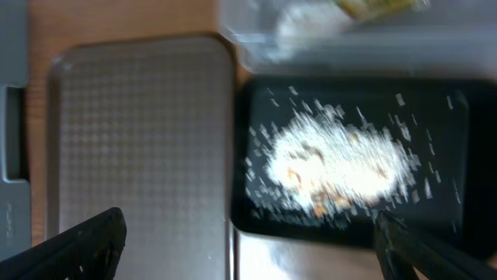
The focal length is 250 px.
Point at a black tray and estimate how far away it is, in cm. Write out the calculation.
Pixel: (366, 93)
Endpoints: (235, 157), (465, 165)
Apparent span = sqrt((465 - 235)**2 + (165 - 157)**2) = 230 px
Actual span ~ 26.4 cm
Distance = focal length * actual span / apparent span = 250 * 26.4 / 230 = 28.7 cm
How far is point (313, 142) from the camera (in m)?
0.311
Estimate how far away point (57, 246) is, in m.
0.068
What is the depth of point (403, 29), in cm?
29.1
